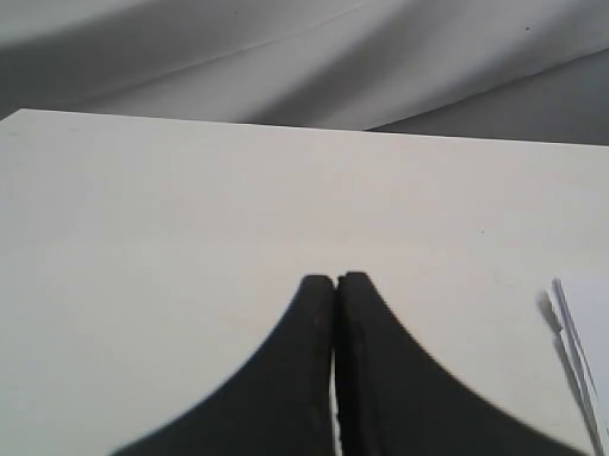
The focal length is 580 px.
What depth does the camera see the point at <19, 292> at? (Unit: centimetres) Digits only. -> 39.9
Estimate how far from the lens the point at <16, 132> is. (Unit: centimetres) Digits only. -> 60.7
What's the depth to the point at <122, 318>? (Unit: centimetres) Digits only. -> 37.9
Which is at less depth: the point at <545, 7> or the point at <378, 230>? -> point at <378, 230>
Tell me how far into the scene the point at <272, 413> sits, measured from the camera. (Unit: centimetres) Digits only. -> 6.9
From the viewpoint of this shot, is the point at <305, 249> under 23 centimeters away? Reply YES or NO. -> NO
